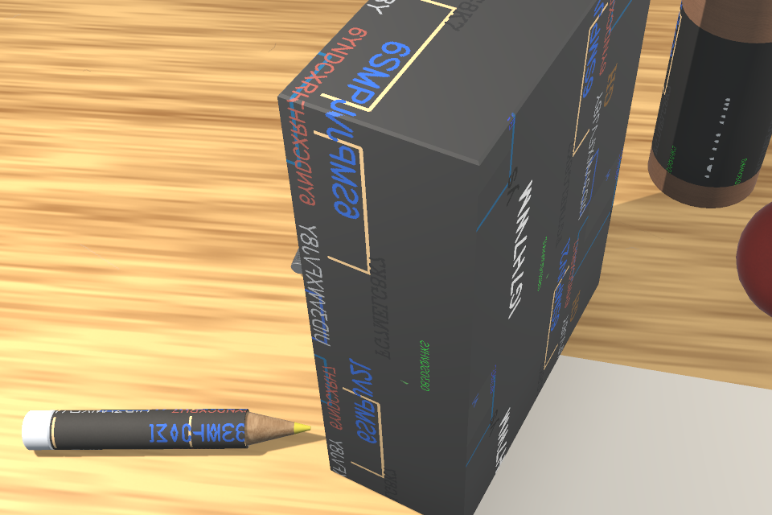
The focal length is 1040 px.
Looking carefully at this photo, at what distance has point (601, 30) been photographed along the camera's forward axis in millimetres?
329

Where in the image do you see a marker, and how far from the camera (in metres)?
[152, 429], 0.434 metres

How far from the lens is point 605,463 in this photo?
1.418 ft

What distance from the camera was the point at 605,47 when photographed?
342 mm

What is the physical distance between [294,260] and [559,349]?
0.437ft

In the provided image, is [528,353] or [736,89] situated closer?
[528,353]

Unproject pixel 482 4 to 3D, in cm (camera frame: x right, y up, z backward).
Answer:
(2.9, 7.5, -31.0)

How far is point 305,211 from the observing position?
31.6cm

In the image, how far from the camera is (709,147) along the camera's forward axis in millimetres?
500

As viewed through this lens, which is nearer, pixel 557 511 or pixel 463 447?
pixel 463 447

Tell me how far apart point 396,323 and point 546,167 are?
2.69 inches

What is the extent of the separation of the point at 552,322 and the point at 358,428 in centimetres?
9.3

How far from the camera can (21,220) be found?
0.540 metres

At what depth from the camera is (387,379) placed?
360mm

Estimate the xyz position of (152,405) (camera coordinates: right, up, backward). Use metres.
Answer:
(-0.103, -0.065, -0.461)

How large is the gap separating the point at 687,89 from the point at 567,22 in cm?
20.5

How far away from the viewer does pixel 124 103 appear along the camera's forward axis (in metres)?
0.601

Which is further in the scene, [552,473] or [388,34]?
[552,473]
